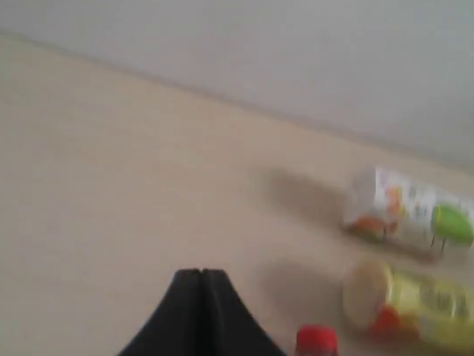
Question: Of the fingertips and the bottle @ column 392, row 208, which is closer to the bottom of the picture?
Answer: the fingertips

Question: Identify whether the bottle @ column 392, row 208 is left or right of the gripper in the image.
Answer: right

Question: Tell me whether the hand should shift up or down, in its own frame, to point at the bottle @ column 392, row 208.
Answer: down

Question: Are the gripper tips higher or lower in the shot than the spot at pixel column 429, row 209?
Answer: lower

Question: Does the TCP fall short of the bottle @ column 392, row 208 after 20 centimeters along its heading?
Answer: yes

